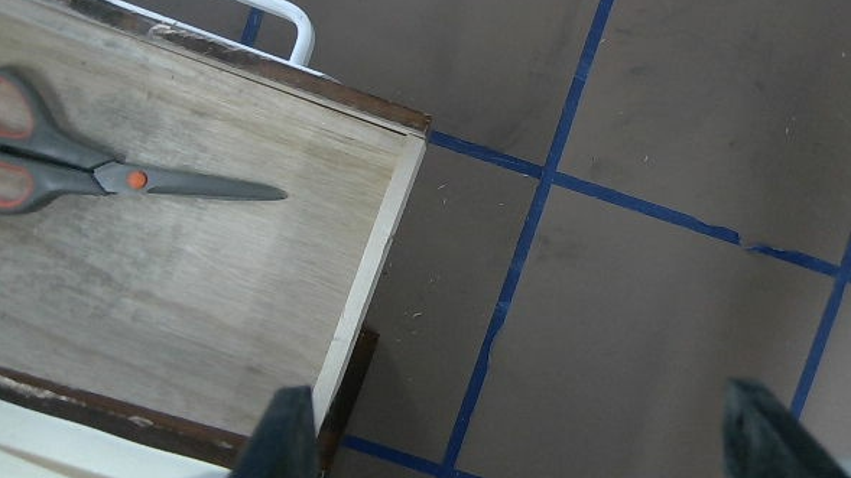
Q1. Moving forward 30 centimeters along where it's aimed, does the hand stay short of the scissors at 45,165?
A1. no

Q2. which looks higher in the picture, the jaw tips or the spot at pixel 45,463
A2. The jaw tips are higher in the picture.

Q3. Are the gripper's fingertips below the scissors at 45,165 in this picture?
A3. Yes.

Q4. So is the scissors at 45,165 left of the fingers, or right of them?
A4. Left, no doubt.

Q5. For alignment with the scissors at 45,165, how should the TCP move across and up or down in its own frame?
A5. The gripper should go 24.2 centimeters left and 3.2 centimeters up.

